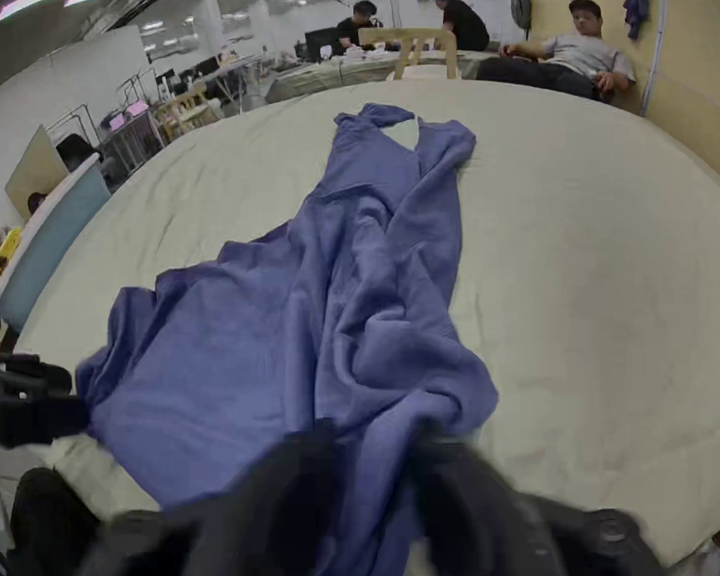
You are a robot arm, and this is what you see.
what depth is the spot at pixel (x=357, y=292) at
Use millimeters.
approximately 166 millimeters

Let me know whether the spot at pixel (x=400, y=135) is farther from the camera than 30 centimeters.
yes

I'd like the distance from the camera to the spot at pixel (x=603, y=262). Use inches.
approximately 7.6 inches

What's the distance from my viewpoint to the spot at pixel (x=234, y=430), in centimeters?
approximately 15.6 centimeters

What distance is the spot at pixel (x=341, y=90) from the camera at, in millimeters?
approximately 795 millimeters

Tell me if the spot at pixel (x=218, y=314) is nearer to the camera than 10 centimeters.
no

